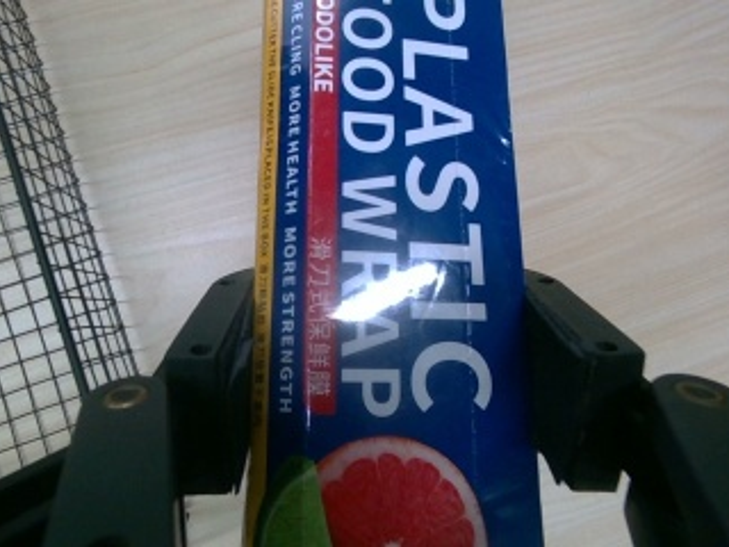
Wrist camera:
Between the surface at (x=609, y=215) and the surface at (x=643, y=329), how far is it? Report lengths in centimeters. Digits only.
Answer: 6.9
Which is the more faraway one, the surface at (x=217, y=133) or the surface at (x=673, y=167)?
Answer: surface at (x=673, y=167)
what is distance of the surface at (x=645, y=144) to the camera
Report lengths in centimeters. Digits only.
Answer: 30.6
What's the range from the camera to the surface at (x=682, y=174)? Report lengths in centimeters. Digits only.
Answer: 30.9
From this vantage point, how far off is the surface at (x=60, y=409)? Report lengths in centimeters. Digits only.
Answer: 23.9
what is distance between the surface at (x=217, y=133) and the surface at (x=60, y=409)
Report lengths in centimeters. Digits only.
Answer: 16.3
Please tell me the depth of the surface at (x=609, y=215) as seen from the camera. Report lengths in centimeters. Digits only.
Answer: 29.8
